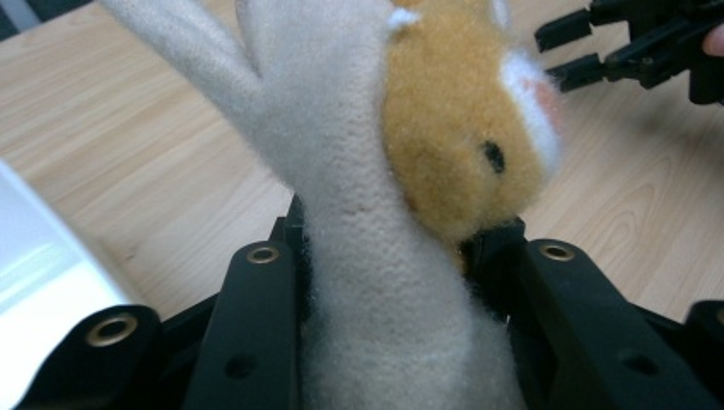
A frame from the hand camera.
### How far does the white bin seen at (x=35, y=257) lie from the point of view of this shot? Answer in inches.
9.7 in

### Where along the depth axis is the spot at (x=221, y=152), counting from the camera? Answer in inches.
11.7 in

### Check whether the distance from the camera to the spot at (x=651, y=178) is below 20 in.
yes

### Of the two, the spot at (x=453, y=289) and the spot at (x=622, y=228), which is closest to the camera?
the spot at (x=453, y=289)

